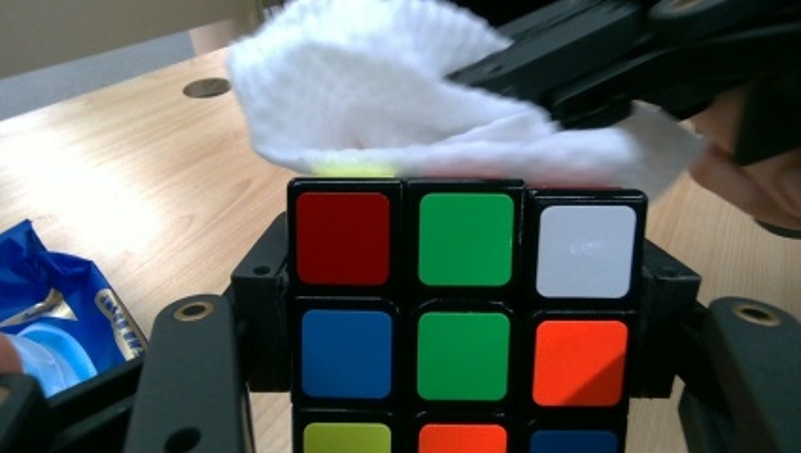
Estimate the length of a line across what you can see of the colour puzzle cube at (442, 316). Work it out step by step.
Actual size ~ 6.2 cm
Edge pixels: (289, 316), (635, 316)
Apparent size = 635 - 289 = 346 px
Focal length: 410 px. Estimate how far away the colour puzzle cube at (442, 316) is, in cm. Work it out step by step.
Distance = focal length * actual size / apparent size = 410 * 6.2 / 346 = 7.3 cm
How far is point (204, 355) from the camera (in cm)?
6.1
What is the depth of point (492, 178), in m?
0.072
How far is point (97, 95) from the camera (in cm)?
40.6
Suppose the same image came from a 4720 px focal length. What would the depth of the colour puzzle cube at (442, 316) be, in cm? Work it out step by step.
Distance = focal length * actual size / apparent size = 4720 * 6.2 / 346 = 84.6 cm
